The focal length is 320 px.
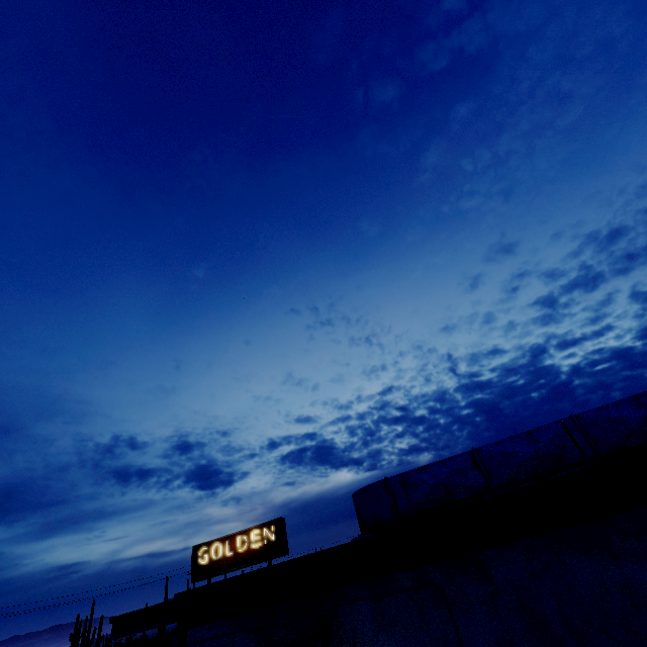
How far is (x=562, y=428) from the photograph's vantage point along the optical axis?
3203 mm

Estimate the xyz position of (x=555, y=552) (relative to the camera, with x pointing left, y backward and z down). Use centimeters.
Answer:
(-149, -208, 148)

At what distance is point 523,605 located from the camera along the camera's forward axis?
6.65ft

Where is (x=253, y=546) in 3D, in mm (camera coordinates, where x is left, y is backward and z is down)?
(3400, -15656, 10788)

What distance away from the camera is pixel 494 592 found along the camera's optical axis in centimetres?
211

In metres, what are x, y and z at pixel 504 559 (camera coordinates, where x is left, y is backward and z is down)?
(-1.21, -2.17, 1.58)

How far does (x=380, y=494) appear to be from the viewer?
3.59 meters

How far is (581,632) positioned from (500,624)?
43 centimetres

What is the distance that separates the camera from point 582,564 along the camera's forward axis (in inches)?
79.0

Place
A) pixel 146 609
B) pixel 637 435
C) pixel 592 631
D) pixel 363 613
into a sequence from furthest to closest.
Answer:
pixel 146 609 → pixel 637 435 → pixel 363 613 → pixel 592 631

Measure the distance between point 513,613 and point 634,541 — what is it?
2.82 feet

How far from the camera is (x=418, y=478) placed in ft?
11.5

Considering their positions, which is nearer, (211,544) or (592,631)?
(592,631)

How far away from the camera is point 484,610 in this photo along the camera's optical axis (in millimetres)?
2088

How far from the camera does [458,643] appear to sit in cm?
206

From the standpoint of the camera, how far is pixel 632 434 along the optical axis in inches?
117

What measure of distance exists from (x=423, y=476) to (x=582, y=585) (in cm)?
161

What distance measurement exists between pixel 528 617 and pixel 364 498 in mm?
1900

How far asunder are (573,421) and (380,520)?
220 cm

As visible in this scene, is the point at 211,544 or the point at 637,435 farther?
the point at 211,544

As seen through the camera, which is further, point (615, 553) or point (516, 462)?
point (516, 462)

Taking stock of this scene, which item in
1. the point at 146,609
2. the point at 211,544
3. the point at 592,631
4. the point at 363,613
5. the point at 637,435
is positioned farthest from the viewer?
the point at 211,544

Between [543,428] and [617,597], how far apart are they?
1.57m
